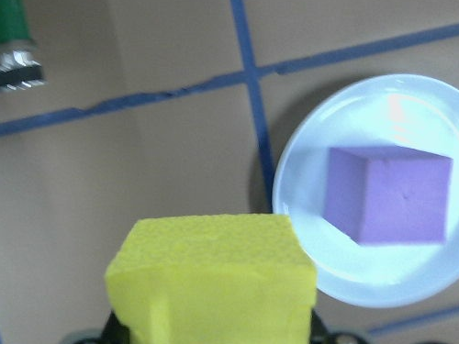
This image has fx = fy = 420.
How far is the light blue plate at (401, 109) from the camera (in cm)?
34.2
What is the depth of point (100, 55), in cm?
32.1
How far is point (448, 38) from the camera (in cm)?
34.0
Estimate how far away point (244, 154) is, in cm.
34.1
